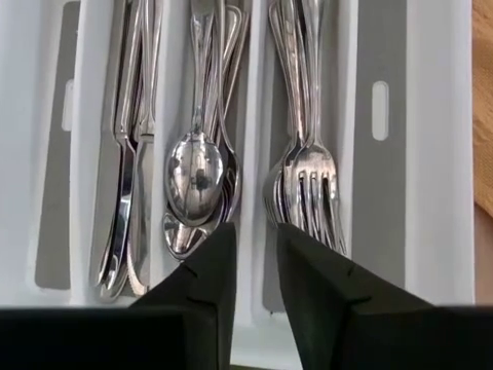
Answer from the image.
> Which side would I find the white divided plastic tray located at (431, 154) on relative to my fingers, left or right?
right
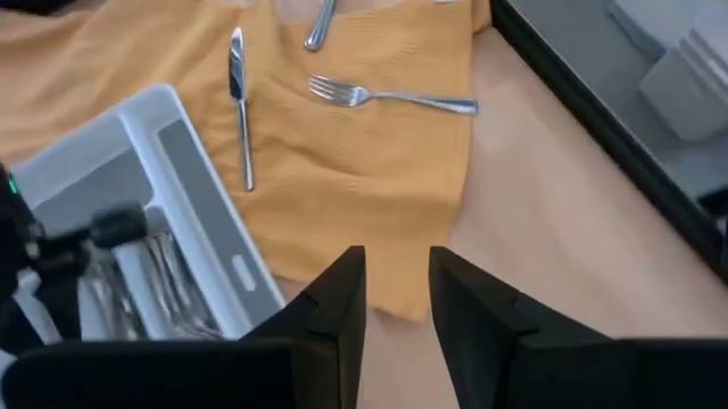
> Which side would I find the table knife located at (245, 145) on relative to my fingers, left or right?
left
